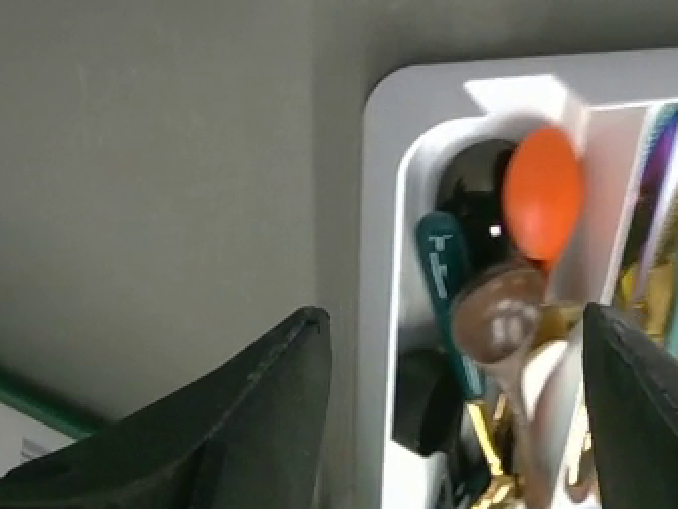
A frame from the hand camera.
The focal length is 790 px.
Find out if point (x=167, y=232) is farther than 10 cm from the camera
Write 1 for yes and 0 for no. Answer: 1
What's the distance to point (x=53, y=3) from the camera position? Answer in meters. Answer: 0.20 m
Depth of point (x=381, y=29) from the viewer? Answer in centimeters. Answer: 22 cm
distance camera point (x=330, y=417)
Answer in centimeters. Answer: 31 cm
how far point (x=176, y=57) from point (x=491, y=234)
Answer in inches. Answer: 4 in
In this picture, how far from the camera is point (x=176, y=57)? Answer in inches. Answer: 9 in
